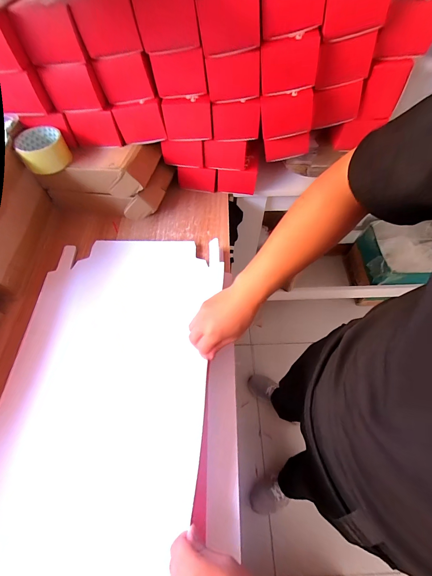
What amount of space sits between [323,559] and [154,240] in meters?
1.18

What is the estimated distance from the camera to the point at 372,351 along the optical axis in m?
0.29

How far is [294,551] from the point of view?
94.8 cm

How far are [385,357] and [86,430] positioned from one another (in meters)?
0.51

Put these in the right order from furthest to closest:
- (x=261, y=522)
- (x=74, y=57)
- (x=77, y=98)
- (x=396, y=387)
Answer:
(x=261, y=522) → (x=77, y=98) → (x=74, y=57) → (x=396, y=387)

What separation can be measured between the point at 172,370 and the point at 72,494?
0.25 meters

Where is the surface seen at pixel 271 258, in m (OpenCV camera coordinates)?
(0.076, -0.040, 0.372)

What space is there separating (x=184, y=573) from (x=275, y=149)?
2.167ft

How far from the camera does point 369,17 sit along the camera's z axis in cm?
51.6

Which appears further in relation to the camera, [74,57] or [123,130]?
[123,130]

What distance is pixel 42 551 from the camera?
0.39 meters

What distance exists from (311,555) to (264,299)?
1080mm

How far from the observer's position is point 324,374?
1.331 ft

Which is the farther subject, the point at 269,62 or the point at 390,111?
the point at 390,111

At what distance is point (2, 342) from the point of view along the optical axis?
1.615 ft

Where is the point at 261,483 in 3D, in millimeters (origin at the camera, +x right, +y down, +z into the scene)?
(165, 703, 981)

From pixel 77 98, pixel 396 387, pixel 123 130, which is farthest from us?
pixel 123 130

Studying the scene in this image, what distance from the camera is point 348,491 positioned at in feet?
1.06

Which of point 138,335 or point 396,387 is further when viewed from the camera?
point 138,335

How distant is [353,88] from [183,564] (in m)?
0.73

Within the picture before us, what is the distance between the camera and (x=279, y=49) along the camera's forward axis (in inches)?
16.90

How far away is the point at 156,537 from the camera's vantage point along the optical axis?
16.54 inches

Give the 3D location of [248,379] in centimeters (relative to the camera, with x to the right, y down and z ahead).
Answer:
(14.8, 41.4, 122.9)
